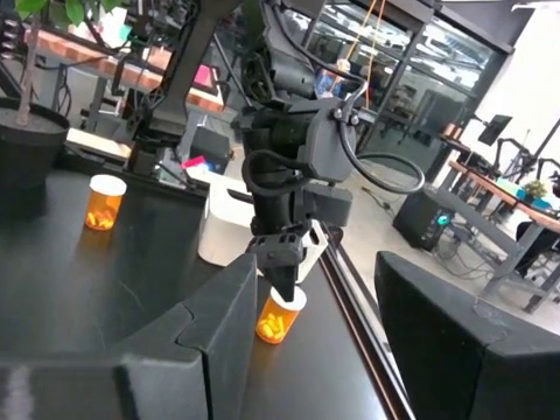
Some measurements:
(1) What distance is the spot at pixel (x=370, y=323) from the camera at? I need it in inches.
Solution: 23 inches
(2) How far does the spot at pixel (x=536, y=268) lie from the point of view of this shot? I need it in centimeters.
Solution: 339 centimeters
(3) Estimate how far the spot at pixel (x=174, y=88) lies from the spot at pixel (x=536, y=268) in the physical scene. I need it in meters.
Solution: 3.81 meters
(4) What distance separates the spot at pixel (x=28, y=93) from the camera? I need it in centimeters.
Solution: 54 centimeters
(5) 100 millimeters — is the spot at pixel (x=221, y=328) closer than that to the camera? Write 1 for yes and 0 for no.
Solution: 1
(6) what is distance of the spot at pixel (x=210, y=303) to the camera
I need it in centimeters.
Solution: 7 centimeters
